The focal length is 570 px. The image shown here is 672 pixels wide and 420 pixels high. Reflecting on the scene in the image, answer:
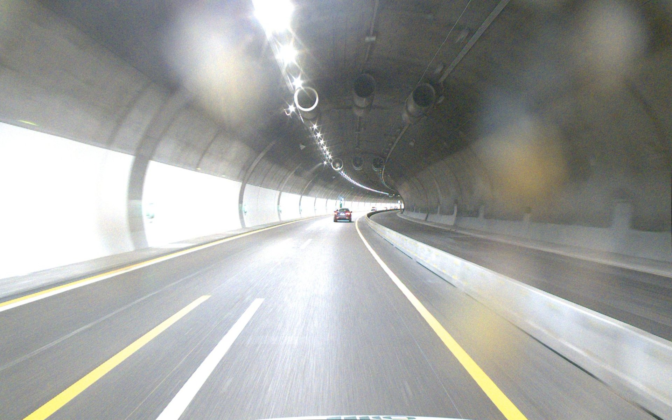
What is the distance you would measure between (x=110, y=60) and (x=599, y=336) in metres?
12.5

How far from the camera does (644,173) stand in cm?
1823

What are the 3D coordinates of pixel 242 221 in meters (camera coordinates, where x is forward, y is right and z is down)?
(39.45, -6.91, 0.95)

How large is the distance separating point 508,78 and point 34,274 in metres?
18.4

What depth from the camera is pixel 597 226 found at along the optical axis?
21378 millimetres

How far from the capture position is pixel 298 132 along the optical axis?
4274cm

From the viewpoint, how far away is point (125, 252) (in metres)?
17.6

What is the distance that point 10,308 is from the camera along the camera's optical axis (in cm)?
826

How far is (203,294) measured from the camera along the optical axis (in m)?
9.77

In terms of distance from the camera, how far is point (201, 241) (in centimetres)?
2304

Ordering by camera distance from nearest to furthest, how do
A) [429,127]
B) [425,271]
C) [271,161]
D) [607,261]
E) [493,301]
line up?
[493,301] → [425,271] → [607,261] → [429,127] → [271,161]

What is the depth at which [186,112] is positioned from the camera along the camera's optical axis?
20.8 meters

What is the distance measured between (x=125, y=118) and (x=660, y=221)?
16383mm

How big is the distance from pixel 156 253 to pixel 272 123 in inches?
727

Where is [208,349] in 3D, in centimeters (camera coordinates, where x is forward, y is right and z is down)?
(591, -139, 142)

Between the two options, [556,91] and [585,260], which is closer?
[585,260]

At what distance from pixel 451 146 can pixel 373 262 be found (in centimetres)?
2655

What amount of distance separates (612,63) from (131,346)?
15.6 metres

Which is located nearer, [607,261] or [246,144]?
[607,261]

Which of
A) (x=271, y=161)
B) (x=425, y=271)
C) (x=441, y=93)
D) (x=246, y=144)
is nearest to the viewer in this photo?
(x=425, y=271)

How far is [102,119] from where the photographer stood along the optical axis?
15339 millimetres

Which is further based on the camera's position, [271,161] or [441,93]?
[271,161]

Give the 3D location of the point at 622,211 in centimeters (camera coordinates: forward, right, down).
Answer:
(1968, 979, 15)
